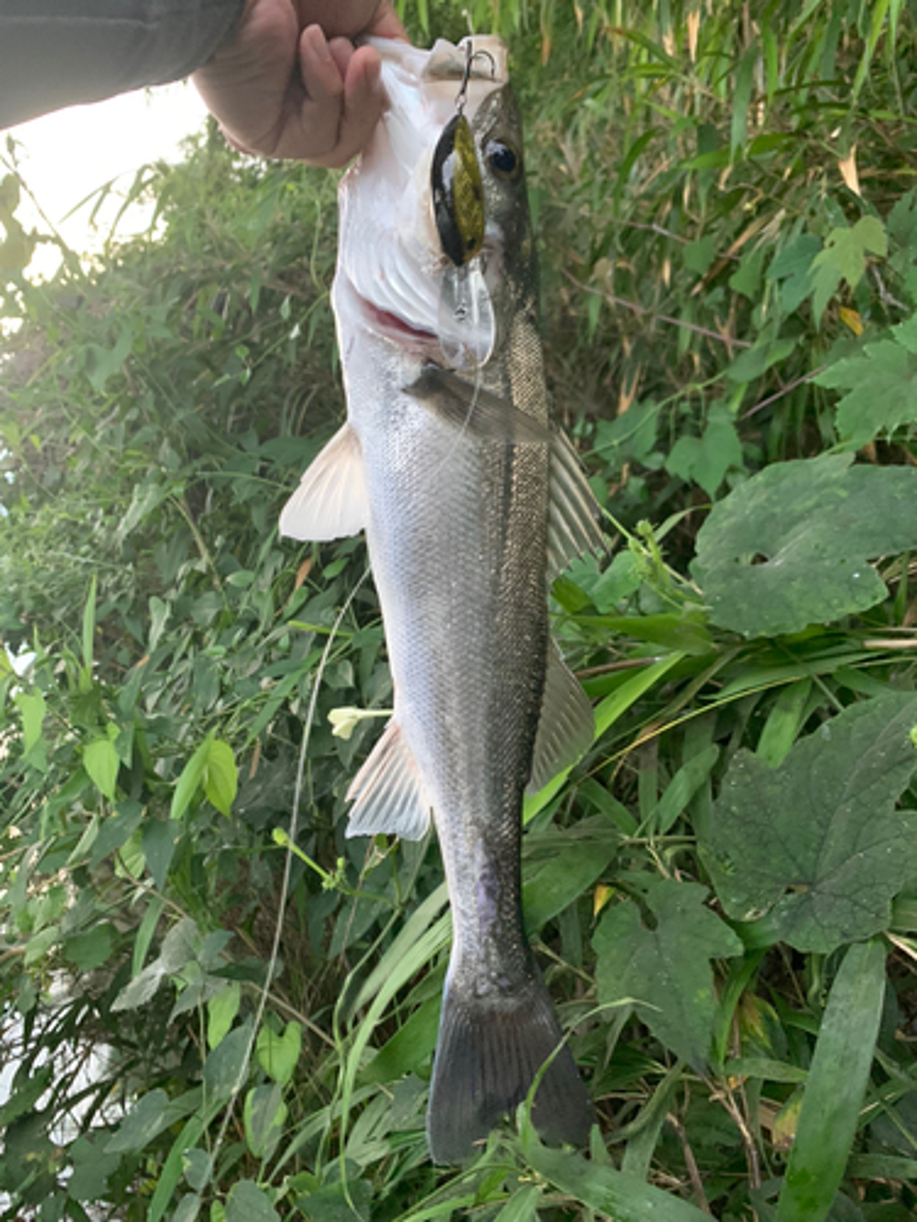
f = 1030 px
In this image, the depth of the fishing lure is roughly 0.381 metres.
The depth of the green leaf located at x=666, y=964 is 0.416 metres.
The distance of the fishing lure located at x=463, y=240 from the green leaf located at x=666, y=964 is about 0.293 metres.
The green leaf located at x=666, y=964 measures 0.077 metres across.
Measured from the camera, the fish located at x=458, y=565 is 0.427 metres away.
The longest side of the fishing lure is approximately 0.120 metres.
